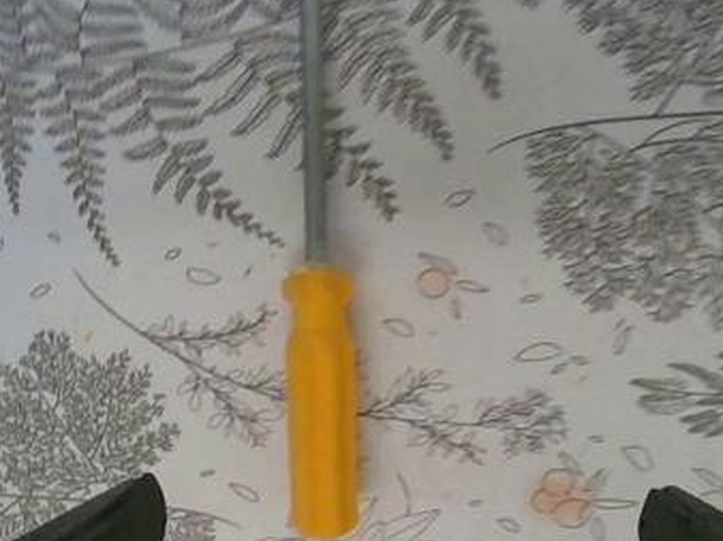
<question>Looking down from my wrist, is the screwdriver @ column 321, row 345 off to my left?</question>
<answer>yes</answer>
